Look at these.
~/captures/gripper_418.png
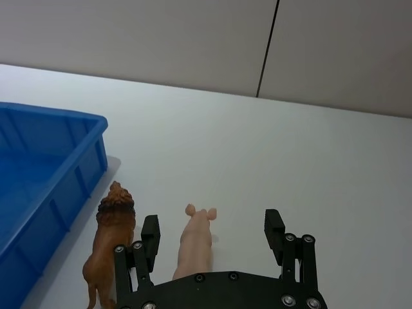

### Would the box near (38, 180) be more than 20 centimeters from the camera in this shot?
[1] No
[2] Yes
[2] Yes

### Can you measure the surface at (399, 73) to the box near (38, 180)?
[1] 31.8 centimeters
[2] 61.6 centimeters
[2] 61.6 centimeters

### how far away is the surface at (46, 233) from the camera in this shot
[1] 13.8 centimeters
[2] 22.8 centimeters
[2] 22.8 centimeters

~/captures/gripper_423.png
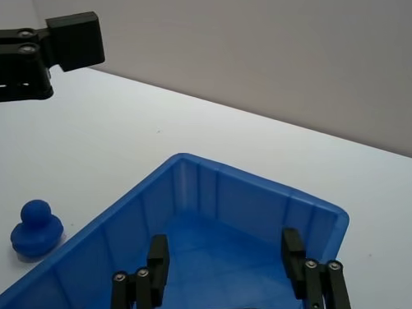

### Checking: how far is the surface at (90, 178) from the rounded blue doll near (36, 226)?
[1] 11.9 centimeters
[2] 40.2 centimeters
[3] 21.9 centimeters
[1] 11.9 centimeters

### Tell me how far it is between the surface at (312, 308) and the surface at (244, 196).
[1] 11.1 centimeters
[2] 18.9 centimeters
[2] 18.9 centimeters

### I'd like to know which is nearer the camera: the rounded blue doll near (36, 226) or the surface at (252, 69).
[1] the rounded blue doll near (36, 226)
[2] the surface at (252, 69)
[1] the rounded blue doll near (36, 226)

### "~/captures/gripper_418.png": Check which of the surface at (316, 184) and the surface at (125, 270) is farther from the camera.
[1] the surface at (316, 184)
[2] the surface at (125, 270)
[1] the surface at (316, 184)

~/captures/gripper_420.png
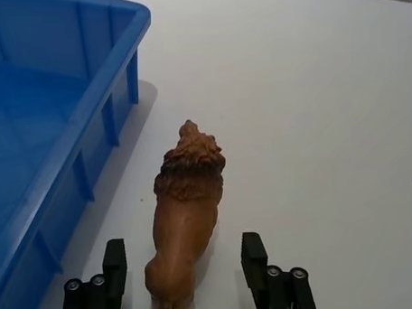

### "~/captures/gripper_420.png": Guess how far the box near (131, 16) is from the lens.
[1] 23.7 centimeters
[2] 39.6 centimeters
[1] 23.7 centimeters

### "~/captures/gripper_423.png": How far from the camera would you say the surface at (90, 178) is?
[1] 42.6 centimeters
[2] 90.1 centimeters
[1] 42.6 centimeters

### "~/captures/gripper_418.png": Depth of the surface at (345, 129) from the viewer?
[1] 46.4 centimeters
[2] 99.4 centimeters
[1] 46.4 centimeters

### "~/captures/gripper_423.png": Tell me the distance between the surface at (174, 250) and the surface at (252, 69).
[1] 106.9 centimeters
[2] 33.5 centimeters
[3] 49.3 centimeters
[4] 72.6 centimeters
[2] 33.5 centimeters

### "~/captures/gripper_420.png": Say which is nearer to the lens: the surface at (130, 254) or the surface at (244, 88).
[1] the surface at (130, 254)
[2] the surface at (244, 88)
[1] the surface at (130, 254)

